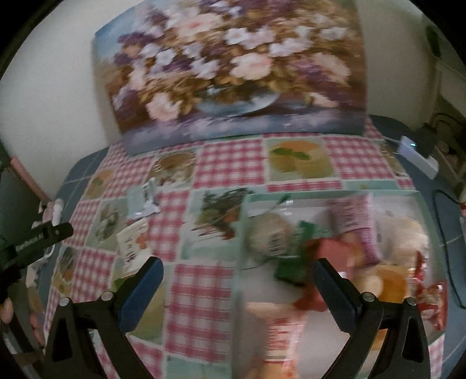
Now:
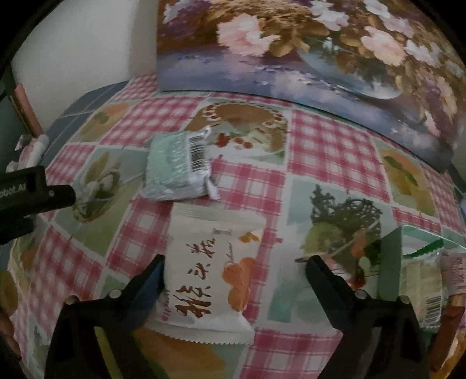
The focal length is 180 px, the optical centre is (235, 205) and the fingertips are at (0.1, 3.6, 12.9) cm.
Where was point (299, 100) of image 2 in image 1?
[209, 136]
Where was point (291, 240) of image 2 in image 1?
[189, 221]
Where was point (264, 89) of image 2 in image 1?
[186, 138]
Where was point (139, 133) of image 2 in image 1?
[123, 188]
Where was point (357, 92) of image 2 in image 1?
[243, 113]
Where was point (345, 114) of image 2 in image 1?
[242, 132]
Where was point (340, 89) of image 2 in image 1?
[230, 117]
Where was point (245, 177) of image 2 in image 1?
[172, 198]
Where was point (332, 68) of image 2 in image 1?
[220, 106]
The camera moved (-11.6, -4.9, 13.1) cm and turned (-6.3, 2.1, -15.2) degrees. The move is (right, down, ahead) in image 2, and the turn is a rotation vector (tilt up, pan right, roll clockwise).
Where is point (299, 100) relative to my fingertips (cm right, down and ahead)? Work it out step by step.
Same point in image 1: (209, 136)
Lens distortion: too large to triangulate
Estimated depth ≈ 21.2 cm
Right of the camera ≈ 9.1 cm
Down from the camera ≈ -15.0 cm
From the fingertips = (right, down, depth) - fingertips = (9.1, -15.0, 21.2) - (0.1, 3.6, 12.9) = (9.0, -18.6, 8.3) cm
If I closed now, would that point be between the fingertips? no
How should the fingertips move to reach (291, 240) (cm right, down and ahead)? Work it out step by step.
Same point in image 1: (189, 221)
Lens distortion: small
Without the rotation = (189, 221) rotated by (6.3, -2.1, 15.2) degrees = (182, 188)
Disparity in x = 182 - 291 = -109 px
Pixels from centre = 182 - 235 = -53 px
Depth = (focal length * move right - pixels from centre * move ahead) / disparity = (180 * (-11.6) - (-53) * 13.1) / (-109) = (-2088 - (-694.3)) / (-109) = -1393.7 / (-109) = 12.8 cm
Right of the camera ≈ 4.1 cm
Down from the camera ≈ 2.6 cm
From the fingertips = (right, down, depth) - fingertips = (4.1, 2.6, 12.8) - (0.1, 3.6, 12.9) = (4.0, -1.0, -0.1) cm
If I closed now, would that point be between the fingertips? maybe
